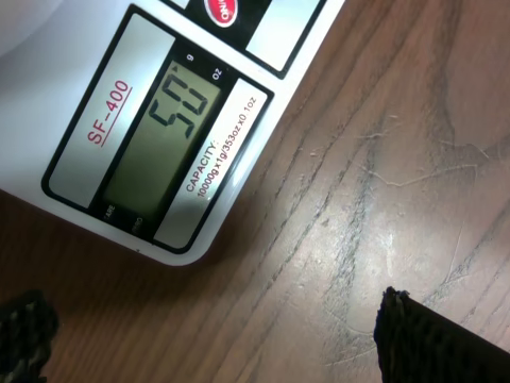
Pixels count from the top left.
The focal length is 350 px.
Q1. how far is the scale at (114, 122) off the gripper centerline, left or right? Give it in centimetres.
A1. 3.5 cm left.

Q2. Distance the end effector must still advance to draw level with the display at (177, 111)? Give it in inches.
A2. About 2.0 in.

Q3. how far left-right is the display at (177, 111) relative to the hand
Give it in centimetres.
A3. 1.3 cm left.

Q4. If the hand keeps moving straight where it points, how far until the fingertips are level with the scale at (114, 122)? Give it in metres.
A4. About 0.045 m.

